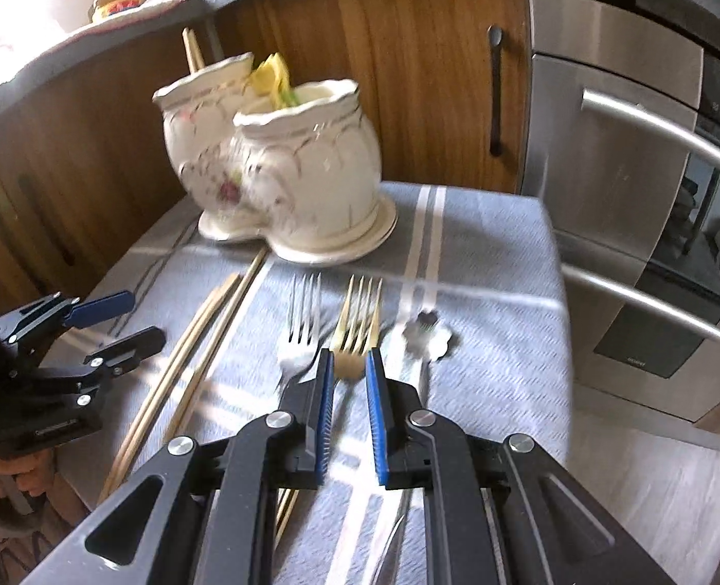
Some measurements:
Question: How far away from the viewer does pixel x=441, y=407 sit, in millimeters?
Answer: About 149 mm

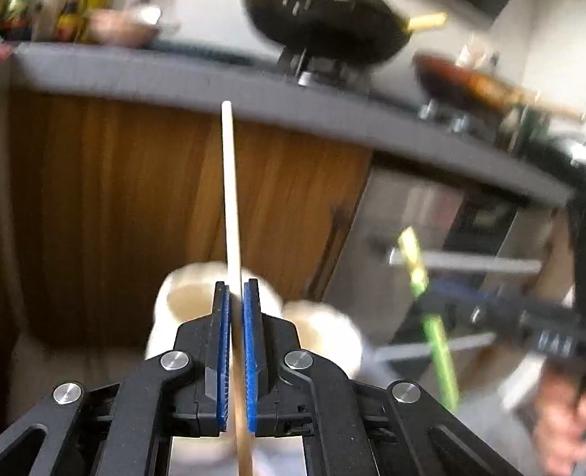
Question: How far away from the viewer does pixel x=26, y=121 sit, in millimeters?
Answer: About 292 mm

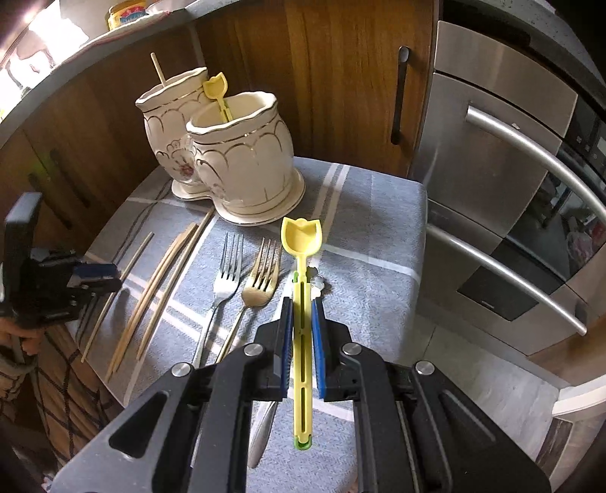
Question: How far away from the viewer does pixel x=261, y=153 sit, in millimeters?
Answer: About 170 mm

